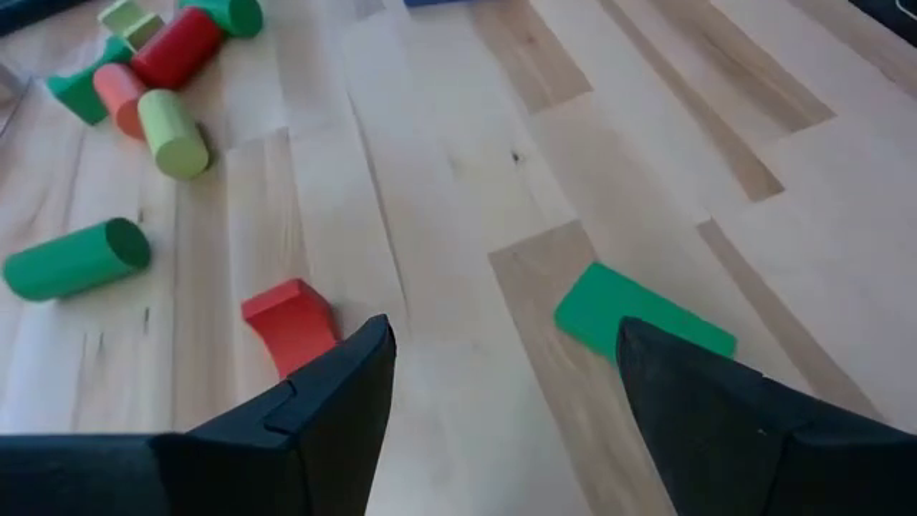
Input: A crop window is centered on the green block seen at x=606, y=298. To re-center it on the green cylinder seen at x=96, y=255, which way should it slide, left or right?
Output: left
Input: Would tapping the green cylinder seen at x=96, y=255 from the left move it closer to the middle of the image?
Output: yes
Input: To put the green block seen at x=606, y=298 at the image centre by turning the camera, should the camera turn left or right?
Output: right
